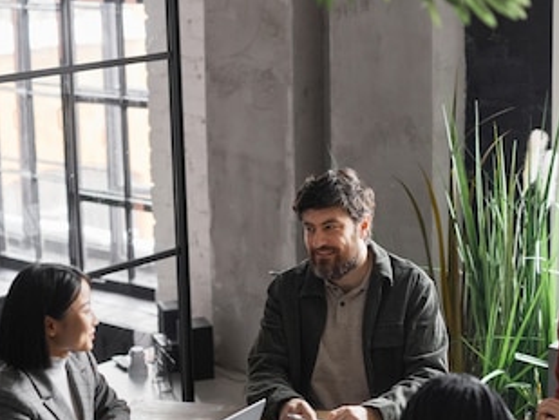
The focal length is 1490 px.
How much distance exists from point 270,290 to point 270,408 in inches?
16.2

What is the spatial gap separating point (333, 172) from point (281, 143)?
1576mm

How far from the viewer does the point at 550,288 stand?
14.8 feet

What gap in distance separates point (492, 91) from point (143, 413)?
68.3 inches

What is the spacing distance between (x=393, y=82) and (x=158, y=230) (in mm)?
955

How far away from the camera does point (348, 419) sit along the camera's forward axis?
137 inches

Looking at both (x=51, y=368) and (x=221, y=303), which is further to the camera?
(x=221, y=303)

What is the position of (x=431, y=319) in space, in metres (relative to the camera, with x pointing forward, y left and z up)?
(3.83, -0.39, -0.28)

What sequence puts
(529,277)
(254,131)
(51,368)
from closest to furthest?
(51,368) < (529,277) < (254,131)

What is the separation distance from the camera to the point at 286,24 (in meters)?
5.24

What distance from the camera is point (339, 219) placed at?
3.76 meters

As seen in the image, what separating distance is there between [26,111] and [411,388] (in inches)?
78.3

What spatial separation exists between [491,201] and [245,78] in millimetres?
1310

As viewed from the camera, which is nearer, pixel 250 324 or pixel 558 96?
pixel 558 96

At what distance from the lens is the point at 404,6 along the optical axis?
16.1 feet

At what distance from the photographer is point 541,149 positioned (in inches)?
182

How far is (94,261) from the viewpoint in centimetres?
485

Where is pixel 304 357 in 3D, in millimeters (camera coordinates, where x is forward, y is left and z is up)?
(3894, -66, -385)

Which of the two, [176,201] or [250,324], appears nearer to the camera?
[176,201]

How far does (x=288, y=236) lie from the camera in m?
5.45

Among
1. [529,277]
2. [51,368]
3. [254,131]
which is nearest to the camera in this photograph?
[51,368]

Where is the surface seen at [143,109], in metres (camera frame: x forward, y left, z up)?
(5.52, 0.50, 0.37)

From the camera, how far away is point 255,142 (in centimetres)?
548
